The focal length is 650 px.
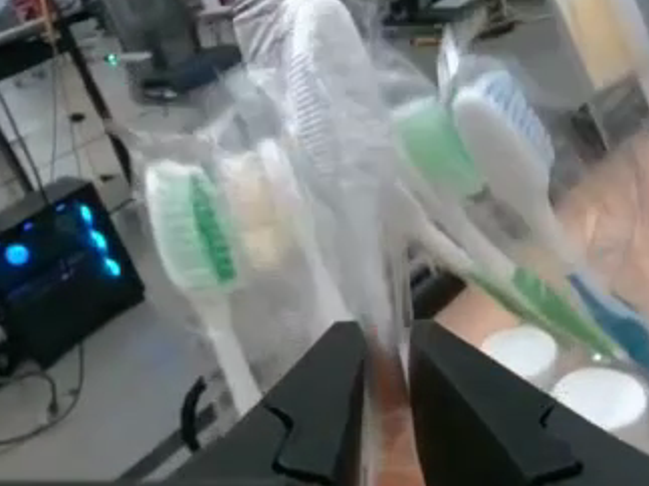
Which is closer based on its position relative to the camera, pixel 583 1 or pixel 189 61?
pixel 583 1

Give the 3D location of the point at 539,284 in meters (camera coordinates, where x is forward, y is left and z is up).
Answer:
(0.167, -0.055, -0.010)

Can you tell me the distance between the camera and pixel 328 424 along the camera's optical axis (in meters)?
0.070

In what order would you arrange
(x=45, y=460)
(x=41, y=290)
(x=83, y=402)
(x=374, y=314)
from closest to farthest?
(x=374, y=314)
(x=45, y=460)
(x=83, y=402)
(x=41, y=290)

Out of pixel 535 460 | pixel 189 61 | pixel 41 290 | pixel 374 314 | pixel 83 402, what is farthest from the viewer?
pixel 189 61

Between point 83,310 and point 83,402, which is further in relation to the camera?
point 83,310

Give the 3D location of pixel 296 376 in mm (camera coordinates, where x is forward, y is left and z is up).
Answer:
(83, 4, -17)

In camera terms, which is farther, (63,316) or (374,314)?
(63,316)

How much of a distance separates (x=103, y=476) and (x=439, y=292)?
151.0 centimetres

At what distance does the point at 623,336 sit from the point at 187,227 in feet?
0.391

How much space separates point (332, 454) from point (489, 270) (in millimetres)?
115

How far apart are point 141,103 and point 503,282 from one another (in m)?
3.536

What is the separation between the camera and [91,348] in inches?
87.30

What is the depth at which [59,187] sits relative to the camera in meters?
2.257

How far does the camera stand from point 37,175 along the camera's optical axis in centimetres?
296.6

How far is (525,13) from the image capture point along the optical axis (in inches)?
160.64

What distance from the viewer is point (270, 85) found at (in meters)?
0.120

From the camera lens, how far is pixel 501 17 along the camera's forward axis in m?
4.124

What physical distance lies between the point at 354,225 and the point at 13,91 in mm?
3286

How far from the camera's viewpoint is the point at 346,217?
115mm

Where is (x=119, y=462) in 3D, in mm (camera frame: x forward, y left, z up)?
(1653, 521, -558)

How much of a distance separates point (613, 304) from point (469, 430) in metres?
0.109

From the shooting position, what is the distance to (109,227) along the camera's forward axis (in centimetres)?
230.9
